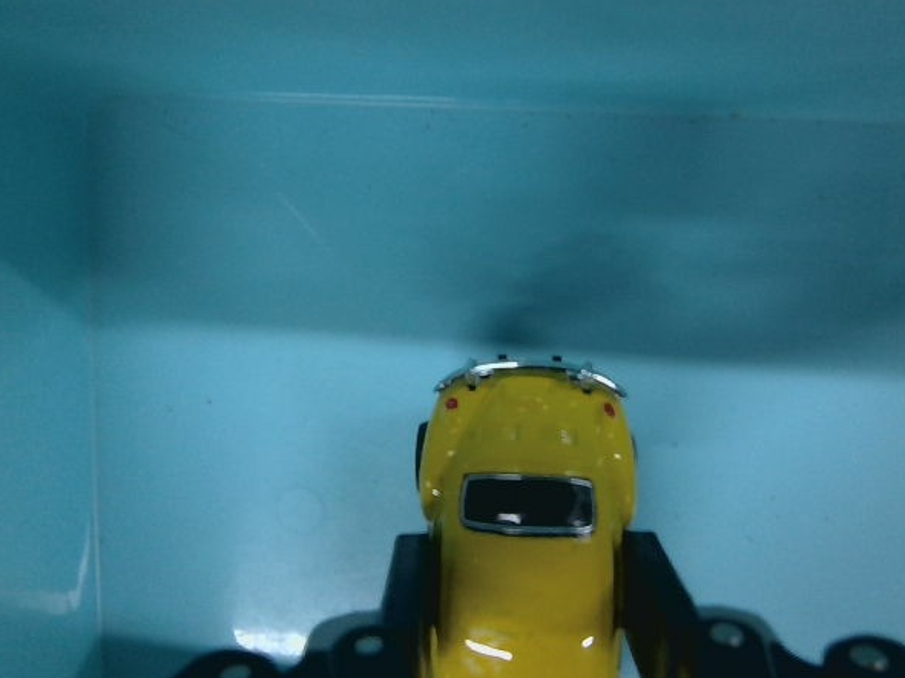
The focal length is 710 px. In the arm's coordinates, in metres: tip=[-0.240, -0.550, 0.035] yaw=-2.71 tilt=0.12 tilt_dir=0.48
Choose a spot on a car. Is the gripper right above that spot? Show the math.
Car: at (528, 517)
Where the gripper would land: (526, 579)
Gap right in the image ≈ 0.002 m
Gap up in the image ≈ 0.022 m
Image right, in the arm's axes = (cos(yaw), sin(yaw)) = (cos(-2.71), sin(-2.71)) = (-0.908, -0.418)
Image up, in the arm's axes = (-sin(yaw), cos(yaw)) = (0.418, -0.908)
Move = gap right × image right + gap up × image up = 0.002 × (-0.908, -0.418) + 0.022 × (0.418, -0.908) = (0.007, -0.021) m
New position = tip + move = (-0.240, -0.550) + (0.007, -0.021) = (-0.233, -0.571) m
Length of the move = √(0.007² + (-0.021)²) = 0.022 m
Lined up (within 0.02 m)? 0.022 ≥ 0.02, so no
